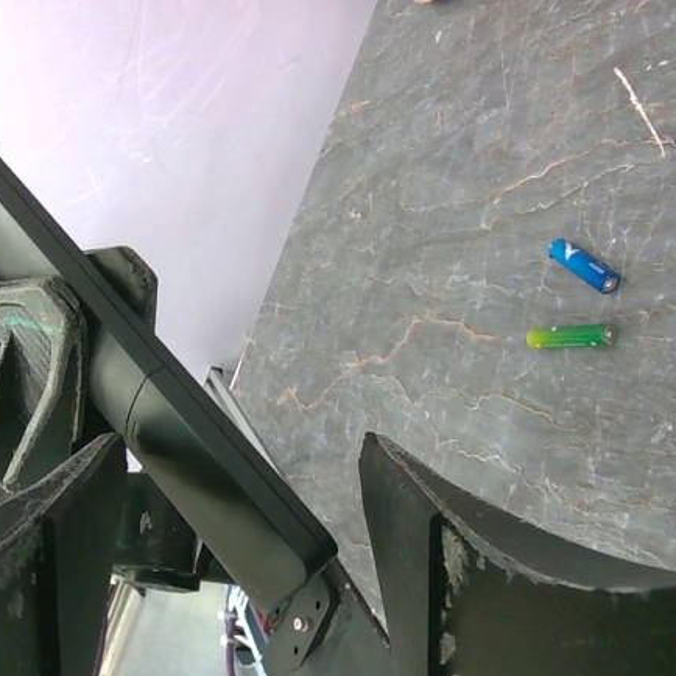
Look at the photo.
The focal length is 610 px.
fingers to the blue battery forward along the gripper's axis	14 centimetres
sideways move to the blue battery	16 centimetres to the right
